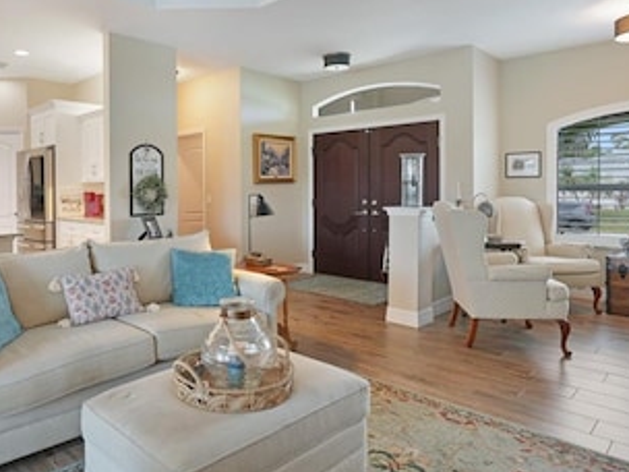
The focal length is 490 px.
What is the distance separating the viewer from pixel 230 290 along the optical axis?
331cm

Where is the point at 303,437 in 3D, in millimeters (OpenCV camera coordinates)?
(-72, 742, 1926)

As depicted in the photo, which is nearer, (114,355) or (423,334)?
(114,355)

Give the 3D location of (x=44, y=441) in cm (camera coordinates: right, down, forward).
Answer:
(-130, 98, 223)

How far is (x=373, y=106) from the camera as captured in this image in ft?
21.8

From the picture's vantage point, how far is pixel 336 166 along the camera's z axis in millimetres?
6926

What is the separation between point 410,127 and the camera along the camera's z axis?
621 cm

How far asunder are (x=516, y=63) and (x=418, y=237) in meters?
2.95

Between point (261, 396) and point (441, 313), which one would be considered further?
point (441, 313)

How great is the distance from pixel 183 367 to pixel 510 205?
4757 millimetres

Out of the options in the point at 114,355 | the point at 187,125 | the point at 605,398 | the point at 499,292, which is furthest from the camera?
the point at 187,125

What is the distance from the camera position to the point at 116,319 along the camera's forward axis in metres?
2.83

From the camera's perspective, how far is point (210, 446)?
1.63 meters

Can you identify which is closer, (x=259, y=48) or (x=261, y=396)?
(x=261, y=396)

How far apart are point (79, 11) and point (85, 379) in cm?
306

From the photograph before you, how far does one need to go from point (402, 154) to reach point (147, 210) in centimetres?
323

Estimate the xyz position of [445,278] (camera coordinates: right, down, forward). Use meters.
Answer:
(1.25, 0.40, 5.39)

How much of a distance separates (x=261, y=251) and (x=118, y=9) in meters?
3.73

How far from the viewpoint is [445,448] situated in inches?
105

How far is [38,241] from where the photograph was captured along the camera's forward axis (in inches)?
225

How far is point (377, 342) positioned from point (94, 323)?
235cm

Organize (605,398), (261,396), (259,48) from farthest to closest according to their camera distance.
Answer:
1. (259,48)
2. (605,398)
3. (261,396)

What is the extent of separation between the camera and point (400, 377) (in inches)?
140
